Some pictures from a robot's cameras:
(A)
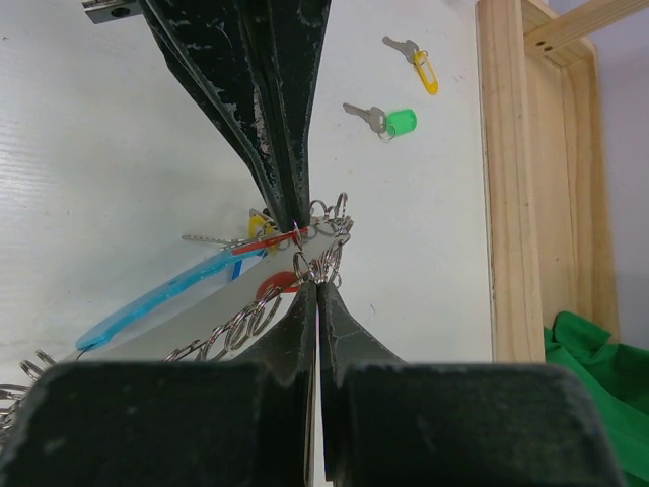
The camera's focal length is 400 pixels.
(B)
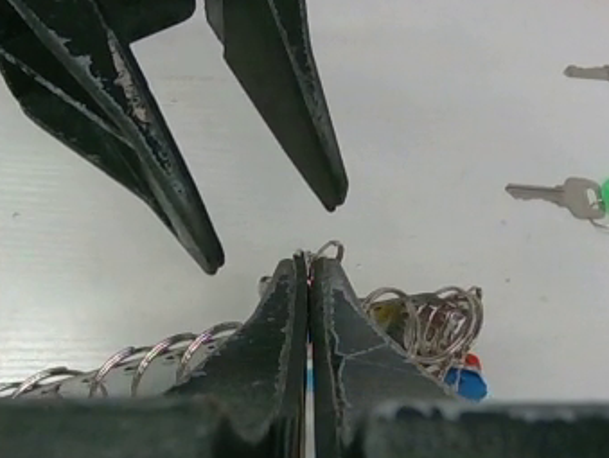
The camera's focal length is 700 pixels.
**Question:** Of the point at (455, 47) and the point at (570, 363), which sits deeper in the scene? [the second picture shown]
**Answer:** The point at (455, 47)

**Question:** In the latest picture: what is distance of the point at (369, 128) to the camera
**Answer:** 37.0 cm

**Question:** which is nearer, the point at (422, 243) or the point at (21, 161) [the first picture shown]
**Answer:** The point at (21, 161)

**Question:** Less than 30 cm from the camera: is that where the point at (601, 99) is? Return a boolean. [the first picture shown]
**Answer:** False

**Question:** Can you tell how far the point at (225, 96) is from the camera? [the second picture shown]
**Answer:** 36.9 cm

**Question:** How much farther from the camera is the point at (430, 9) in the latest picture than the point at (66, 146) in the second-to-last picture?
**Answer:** 18.8 cm

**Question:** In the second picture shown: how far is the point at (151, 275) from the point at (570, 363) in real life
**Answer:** 19.4 cm

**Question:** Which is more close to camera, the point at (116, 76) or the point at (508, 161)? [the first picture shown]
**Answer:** The point at (116, 76)

